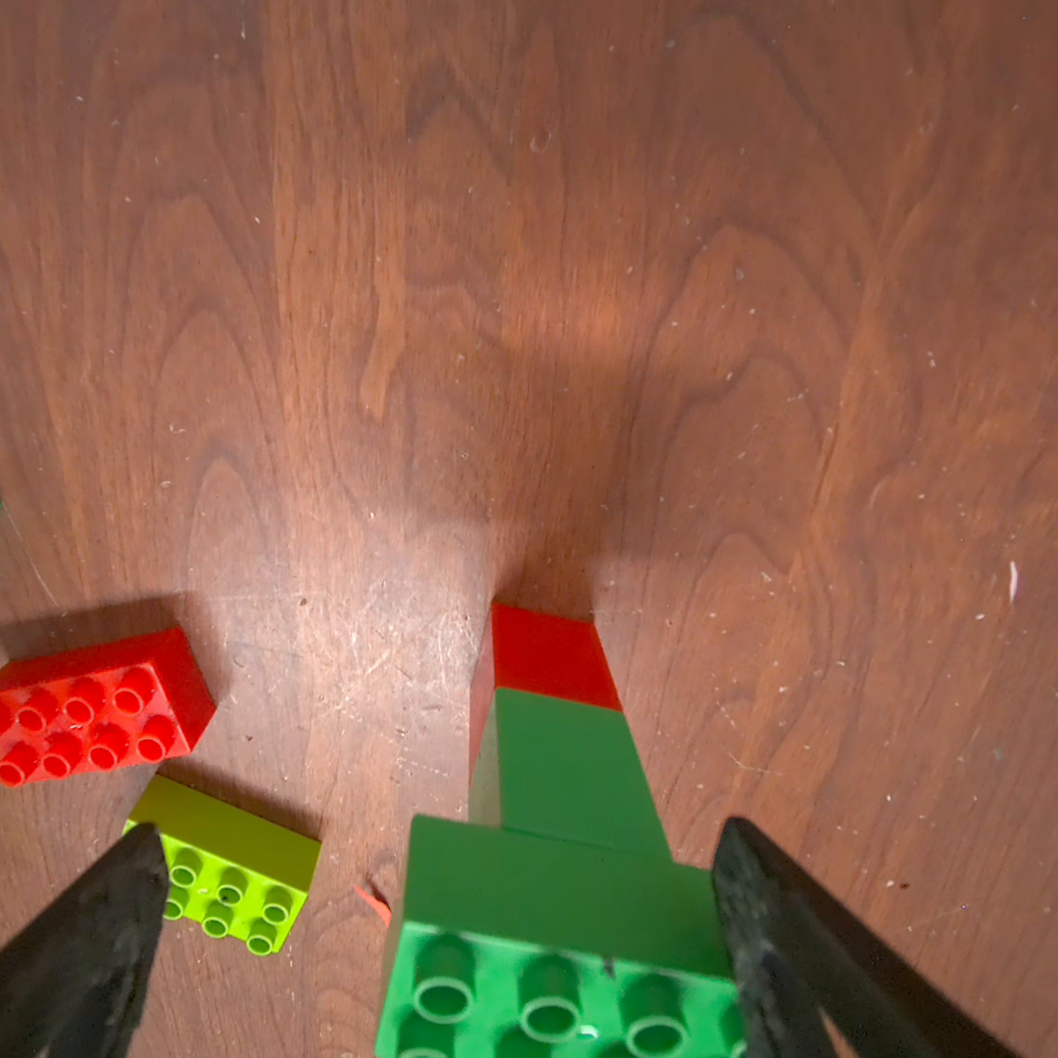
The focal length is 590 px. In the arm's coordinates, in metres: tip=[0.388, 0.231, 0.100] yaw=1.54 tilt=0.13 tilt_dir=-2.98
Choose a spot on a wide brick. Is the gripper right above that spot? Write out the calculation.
Wide brick: pixel (552, 926)
Going straight down, the gripper lands at: (447, 856)
Error right in the picture ≈ 0.016 m
Error up in the picture ≈ -0.004 m
Picture right, in the arm's axes = (cos(yaw), sin(yaw)) = (cos(1.54), sin(1.54)) = (0.031, 1.000)
Picture up, in the arm's axes = (-sin(yaw), cos(yaw)) = (-1.000, 0.031)
Move = error right × picture right + error up × picture up = 0.016 × (0.031, 1.000) + (-0.004) × (-1.000, 0.031) = (0.004, 0.016) m
Goal = tip + move = (0.388, 0.231) + (0.004, 0.016) = (0.392, 0.247) m
Length of the move = √(0.004² + 0.016²) = 0.016 m
Lined up (within 0.02 m)? 0.016 < 0.02, so yes
